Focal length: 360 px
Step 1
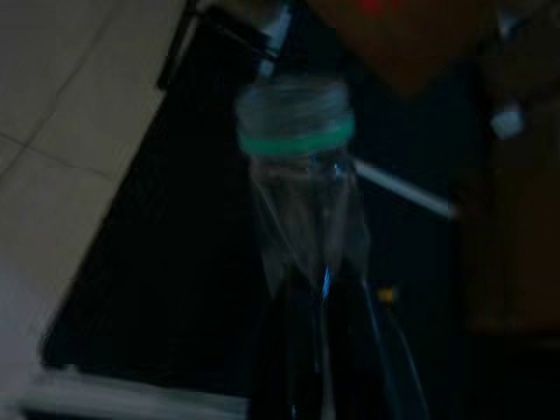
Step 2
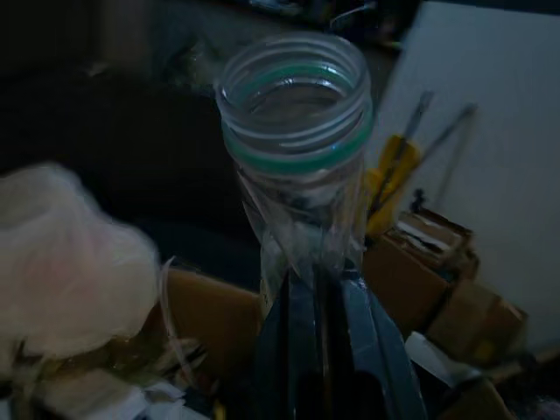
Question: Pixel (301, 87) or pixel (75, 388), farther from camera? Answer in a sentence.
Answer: The more distant is pixel (75, 388).

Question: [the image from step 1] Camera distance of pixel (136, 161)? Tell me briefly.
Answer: 0.721 m or so.

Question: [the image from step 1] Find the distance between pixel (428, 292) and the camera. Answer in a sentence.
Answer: Pixel (428, 292) sits about 0.888 m away.

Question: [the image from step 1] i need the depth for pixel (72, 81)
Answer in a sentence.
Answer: That's 0.742 m.

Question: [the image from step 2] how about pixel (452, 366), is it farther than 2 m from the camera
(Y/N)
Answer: N

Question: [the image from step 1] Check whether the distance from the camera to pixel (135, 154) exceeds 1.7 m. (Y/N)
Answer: N

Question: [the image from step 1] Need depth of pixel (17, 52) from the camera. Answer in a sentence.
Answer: That's 0.733 m.

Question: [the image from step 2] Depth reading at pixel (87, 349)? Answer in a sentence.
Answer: Its depth is about 0.300 m.

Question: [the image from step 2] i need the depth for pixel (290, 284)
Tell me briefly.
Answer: About 0.083 m from the camera.

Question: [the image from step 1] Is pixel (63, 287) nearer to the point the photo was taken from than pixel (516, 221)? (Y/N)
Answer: Y

